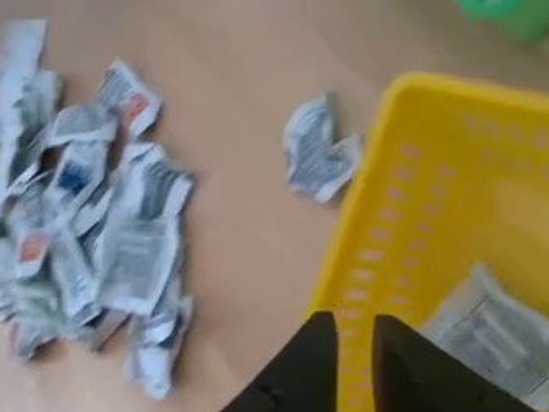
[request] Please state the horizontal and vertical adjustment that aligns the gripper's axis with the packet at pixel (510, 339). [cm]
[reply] Right by 5.2 cm, then down by 2.5 cm
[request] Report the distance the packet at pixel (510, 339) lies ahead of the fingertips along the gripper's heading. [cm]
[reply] 4.9 cm
